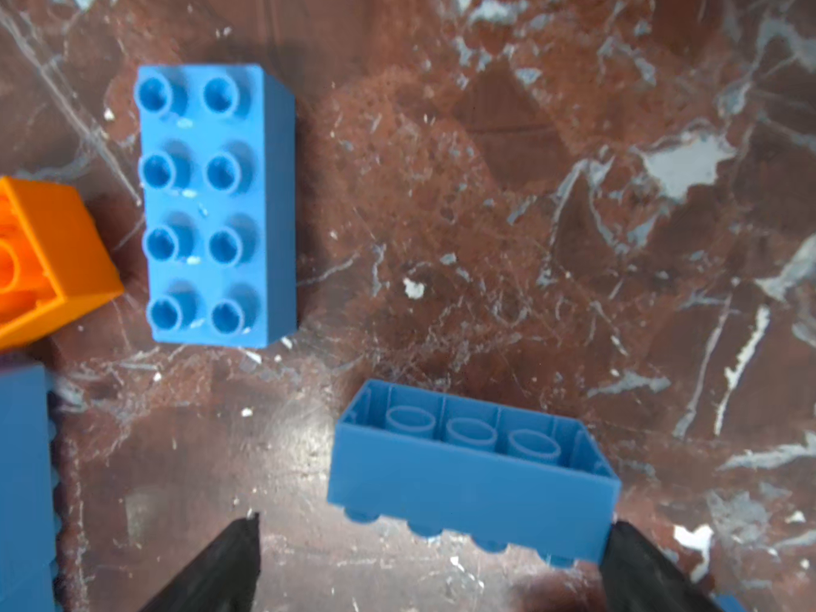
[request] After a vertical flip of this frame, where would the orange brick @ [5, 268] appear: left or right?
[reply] Left
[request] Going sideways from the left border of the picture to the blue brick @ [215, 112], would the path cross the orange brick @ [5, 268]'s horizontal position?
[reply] Yes
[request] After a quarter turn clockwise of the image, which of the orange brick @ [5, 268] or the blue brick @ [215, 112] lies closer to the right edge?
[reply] The blue brick
